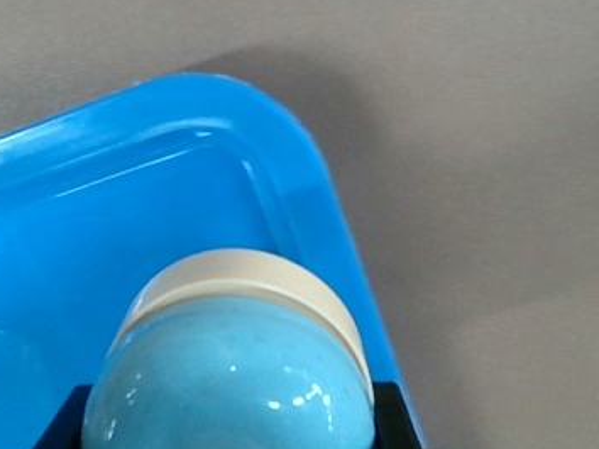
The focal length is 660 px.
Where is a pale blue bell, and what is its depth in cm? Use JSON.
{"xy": [225, 415], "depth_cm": 11.2}
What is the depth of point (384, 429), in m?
0.13
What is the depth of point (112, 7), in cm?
19.5
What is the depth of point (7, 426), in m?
0.23
